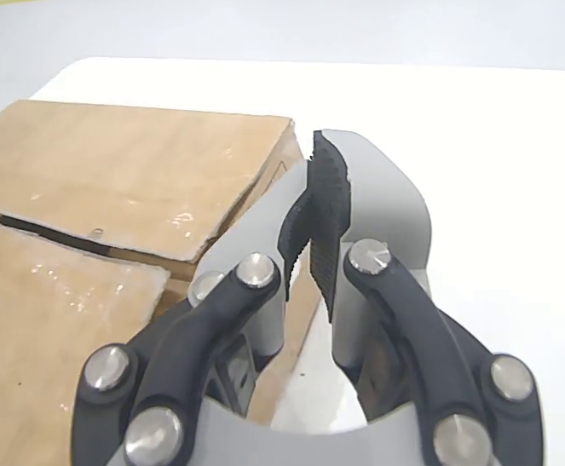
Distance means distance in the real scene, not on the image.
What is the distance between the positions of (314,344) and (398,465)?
0.29 metres

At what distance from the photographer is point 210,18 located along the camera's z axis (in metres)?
2.10

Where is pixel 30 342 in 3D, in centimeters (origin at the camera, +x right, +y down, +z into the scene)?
(-12.5, 5.3, 22.1)

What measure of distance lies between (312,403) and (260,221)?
0.26 metres

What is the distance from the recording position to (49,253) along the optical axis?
0.820ft

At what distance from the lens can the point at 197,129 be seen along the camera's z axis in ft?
0.93

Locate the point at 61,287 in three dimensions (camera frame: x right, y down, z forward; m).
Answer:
(-0.117, 0.028, 0.233)

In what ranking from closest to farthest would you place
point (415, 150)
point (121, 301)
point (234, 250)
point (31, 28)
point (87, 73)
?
1. point (234, 250)
2. point (121, 301)
3. point (415, 150)
4. point (87, 73)
5. point (31, 28)

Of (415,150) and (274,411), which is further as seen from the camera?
(415,150)

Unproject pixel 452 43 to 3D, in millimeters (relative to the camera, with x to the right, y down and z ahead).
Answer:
(647, -725, 1428)

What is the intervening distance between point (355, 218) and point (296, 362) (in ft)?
0.89

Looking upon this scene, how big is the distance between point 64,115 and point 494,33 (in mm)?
1572

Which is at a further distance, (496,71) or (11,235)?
(496,71)

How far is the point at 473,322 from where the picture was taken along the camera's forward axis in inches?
12.50

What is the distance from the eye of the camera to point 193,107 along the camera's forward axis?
0.60 metres

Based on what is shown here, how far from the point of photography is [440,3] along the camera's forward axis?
1586 mm

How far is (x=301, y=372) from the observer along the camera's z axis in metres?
0.34

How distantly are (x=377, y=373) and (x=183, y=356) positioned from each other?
3.9cm

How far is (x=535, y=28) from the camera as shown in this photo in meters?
1.34

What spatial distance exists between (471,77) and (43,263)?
464 millimetres

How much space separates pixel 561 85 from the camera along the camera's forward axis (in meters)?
0.40

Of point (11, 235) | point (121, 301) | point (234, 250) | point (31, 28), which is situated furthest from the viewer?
point (31, 28)

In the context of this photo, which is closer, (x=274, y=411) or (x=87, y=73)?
(x=274, y=411)
